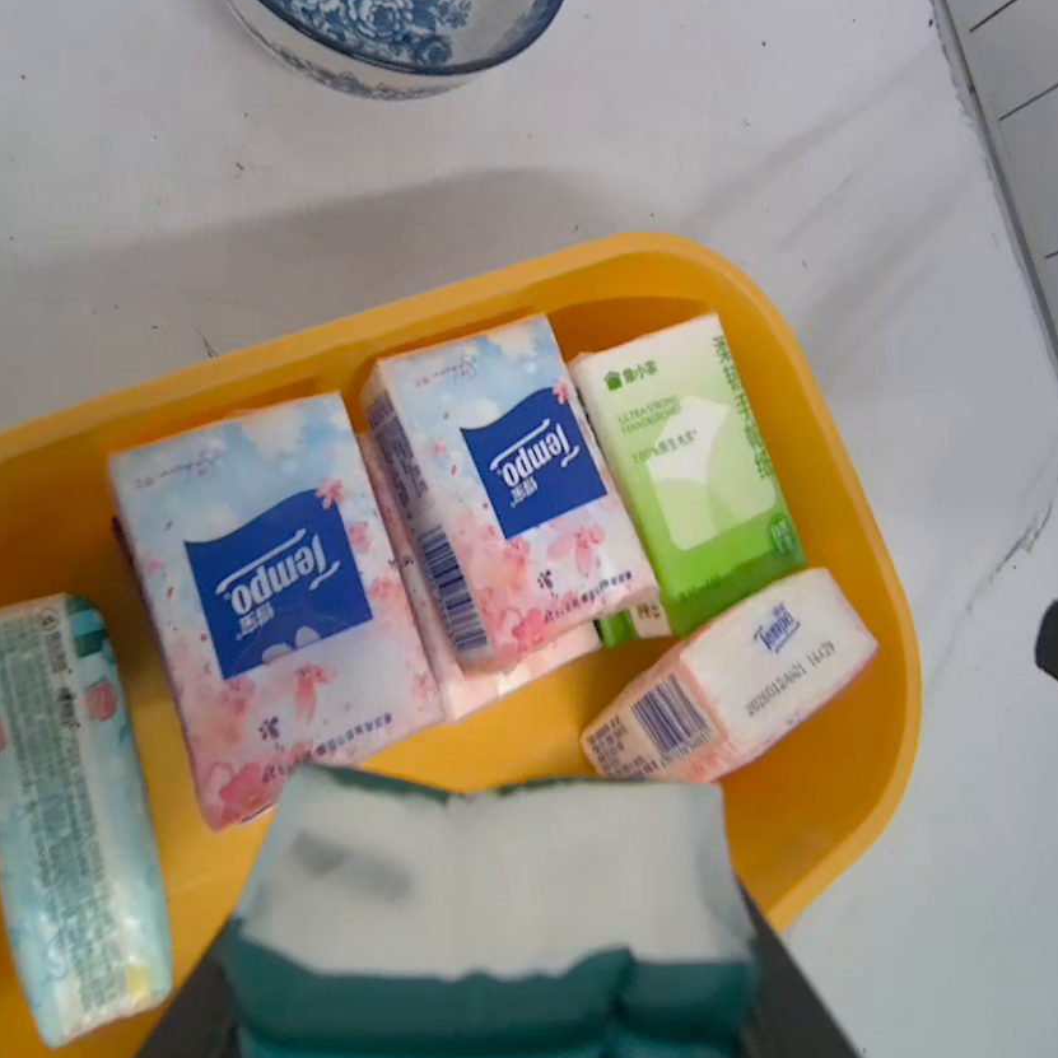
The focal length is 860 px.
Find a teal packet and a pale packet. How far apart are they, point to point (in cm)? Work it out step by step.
Teal packet: at (472, 834), depth ≈ 7.7 cm
Pale packet: at (64, 821), depth ≈ 15.6 cm
Offset in the image plane ≈ 8.1 cm
Depth offset = 15.6 - 7.7 = 7.9 cm
Distance = sqrt(offset in the image plane^2 + depth offset^2) = sqrt(8.1^2 + 7.9^2) = 11.3 cm
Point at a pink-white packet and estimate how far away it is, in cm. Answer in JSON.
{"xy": [723, 688], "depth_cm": 19.8}
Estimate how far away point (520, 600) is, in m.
0.195
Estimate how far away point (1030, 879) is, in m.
0.326
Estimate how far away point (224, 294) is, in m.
0.243
